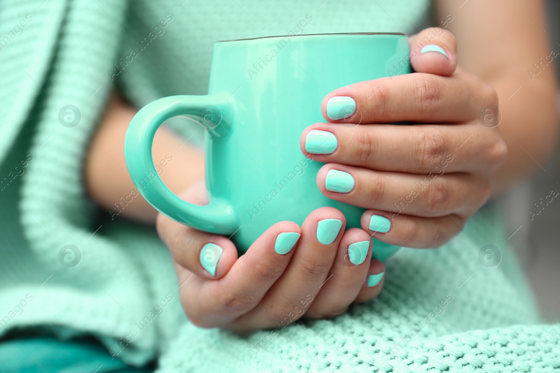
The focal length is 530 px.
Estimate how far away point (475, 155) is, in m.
0.258
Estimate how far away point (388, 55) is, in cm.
23.7
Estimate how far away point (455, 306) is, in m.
0.302
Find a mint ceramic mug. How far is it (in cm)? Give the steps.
Pixel: (263, 129)
Opposite edges: (162, 212), (404, 35)
Span in the image = sqrt((404 - 162)**2 + (212 - 35)**2) = 300 px
Real span ~ 13.2 cm
Distance from the camera = focal length * real span / span in the image = 530 * 13.2 / 300 = 23.3 cm
